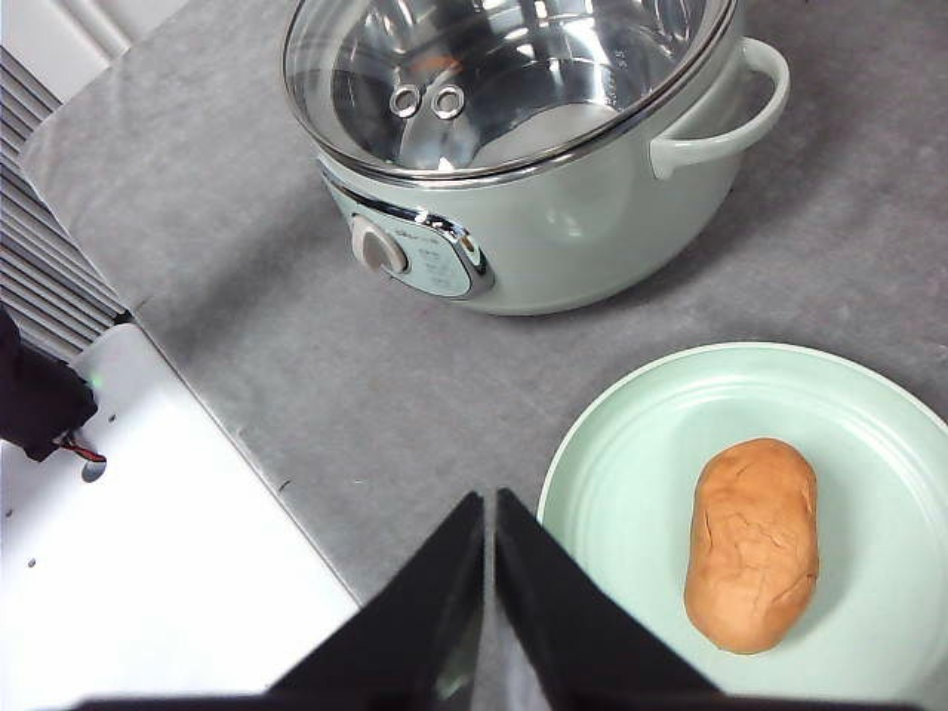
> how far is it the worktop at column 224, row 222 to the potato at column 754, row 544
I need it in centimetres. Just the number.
46.3
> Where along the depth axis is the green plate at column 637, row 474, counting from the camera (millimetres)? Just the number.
349
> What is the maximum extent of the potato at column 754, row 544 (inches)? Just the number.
3.5
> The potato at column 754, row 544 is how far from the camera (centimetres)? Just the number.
27.4
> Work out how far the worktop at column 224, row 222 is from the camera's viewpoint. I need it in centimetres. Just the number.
54.9
